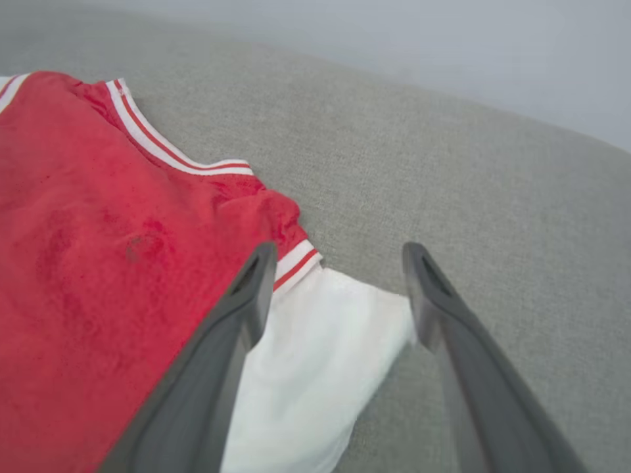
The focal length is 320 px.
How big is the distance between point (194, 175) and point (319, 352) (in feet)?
0.490

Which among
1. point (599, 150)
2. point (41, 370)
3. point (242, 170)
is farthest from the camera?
point (599, 150)

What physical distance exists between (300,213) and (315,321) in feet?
0.253

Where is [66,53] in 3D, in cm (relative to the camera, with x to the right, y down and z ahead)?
(-25.3, -18.6, 32.5)

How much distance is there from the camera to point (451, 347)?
2.75 inches

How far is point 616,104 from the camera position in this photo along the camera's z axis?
40.0 centimetres

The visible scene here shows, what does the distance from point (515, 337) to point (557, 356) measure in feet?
0.089

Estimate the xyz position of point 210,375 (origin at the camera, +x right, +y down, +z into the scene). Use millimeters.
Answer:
(-22, 29, 68)

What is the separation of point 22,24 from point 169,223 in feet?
1.292

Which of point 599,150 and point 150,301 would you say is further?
point 599,150

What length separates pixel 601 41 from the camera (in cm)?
35.8

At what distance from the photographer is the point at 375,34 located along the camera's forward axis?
467 millimetres

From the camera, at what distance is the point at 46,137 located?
0.234 meters

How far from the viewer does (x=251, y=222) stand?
19.2 centimetres

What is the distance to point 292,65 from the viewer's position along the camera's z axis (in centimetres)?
33.8

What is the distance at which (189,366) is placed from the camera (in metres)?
0.068

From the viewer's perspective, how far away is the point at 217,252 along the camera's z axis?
0.589ft

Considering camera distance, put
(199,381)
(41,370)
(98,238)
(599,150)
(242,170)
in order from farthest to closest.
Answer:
(599,150)
(242,170)
(98,238)
(41,370)
(199,381)

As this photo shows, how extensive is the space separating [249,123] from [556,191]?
10.42 inches

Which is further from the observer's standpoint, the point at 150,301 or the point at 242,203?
the point at 242,203

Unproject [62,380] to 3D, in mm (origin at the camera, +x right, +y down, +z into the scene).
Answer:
(-114, 65, 146)

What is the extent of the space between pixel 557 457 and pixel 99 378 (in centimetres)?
17.5

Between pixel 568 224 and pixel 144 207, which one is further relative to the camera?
pixel 568 224
